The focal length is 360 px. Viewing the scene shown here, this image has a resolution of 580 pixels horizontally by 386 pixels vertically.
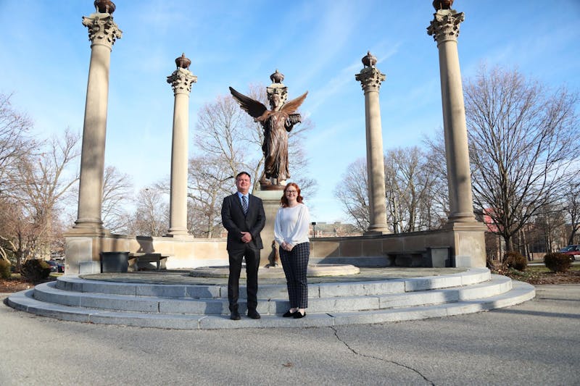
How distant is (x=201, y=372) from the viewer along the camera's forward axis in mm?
3307

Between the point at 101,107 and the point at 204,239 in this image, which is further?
the point at 204,239

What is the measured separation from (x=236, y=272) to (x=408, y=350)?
2.39 metres

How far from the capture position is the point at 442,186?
2559 centimetres

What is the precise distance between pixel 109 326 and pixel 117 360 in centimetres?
197

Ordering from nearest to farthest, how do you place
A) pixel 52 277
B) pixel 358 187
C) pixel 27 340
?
pixel 27 340 < pixel 52 277 < pixel 358 187

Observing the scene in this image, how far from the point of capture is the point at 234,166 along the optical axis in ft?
94.0

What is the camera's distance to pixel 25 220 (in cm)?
2356

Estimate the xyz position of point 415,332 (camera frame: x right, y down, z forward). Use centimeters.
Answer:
(160, 179, 466)

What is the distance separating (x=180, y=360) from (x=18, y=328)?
133 inches

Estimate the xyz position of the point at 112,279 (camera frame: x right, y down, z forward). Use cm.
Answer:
(-419, 204, 861)

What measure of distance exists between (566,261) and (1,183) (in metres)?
27.4

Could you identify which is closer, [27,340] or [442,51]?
[27,340]

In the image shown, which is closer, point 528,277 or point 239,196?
point 239,196

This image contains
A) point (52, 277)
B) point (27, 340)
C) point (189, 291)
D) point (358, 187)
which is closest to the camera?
point (27, 340)

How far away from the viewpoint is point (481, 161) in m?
21.1

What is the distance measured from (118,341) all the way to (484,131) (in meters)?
21.2

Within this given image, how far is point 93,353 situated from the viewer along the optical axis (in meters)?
3.96

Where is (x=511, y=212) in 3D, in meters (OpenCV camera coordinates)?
(12.49, 1.10, 20.55)

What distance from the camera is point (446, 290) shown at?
258 inches

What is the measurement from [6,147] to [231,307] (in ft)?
70.5

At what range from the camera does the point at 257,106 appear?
35.0 feet

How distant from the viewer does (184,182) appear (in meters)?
17.7
